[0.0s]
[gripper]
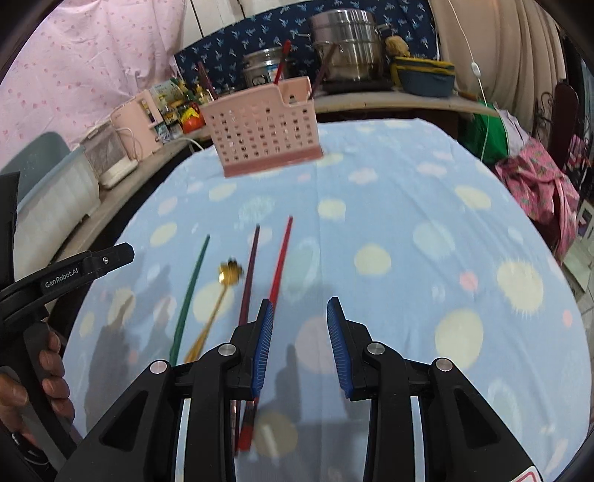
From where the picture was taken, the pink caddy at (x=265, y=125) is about 33.1 centimeters away.
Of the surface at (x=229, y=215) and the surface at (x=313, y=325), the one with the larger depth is the surface at (x=229, y=215).
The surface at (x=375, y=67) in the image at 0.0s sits 64.3 centimeters from the camera.
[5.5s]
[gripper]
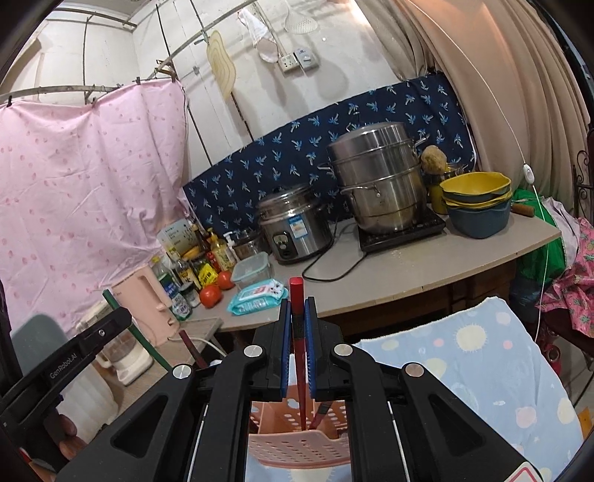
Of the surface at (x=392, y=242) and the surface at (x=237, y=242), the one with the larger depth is the surface at (x=237, y=242).
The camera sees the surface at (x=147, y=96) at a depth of 80.8 centimeters.
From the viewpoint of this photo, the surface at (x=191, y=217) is 121.5 centimeters away.
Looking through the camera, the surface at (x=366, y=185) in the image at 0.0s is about 28.3 centimeters away.
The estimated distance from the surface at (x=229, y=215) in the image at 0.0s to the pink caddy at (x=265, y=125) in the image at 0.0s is 16.0 centimeters.
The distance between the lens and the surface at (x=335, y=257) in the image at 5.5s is 77.9 centimeters.
